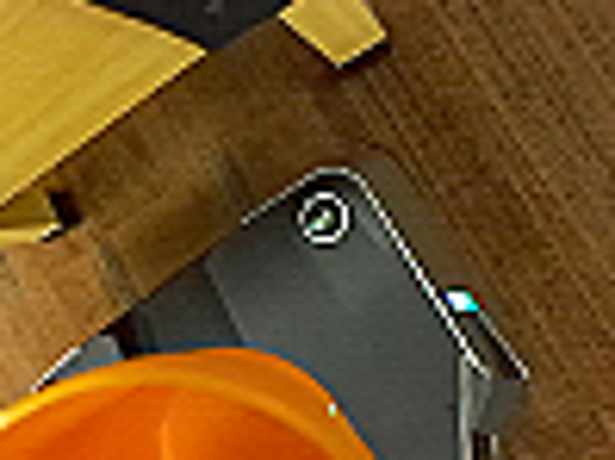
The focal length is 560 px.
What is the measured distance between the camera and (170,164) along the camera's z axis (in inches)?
39.92

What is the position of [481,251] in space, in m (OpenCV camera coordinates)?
(0.252, 0.032, 0.830)

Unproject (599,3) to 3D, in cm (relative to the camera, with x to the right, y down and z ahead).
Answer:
(37.5, -29.3, 75.3)

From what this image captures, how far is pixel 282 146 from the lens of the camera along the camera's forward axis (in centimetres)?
92.7

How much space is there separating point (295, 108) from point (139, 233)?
389 millimetres

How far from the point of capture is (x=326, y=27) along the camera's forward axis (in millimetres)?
686

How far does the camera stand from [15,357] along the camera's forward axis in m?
1.23

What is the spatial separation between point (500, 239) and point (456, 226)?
0.205 feet

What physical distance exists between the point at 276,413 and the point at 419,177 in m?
0.77

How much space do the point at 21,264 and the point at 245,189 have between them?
0.58 m

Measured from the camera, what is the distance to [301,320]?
24.53 inches

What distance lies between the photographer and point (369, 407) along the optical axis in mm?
593

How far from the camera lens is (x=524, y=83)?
0.79 meters

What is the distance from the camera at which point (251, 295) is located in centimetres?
65.2

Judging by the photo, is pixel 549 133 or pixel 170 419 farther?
pixel 549 133

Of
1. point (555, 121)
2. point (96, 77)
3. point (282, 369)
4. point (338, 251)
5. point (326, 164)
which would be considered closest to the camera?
point (282, 369)

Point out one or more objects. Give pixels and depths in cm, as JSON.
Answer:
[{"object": "orange bowl", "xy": [164, 456], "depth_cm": 15.8}]

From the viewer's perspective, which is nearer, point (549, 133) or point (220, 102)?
point (549, 133)
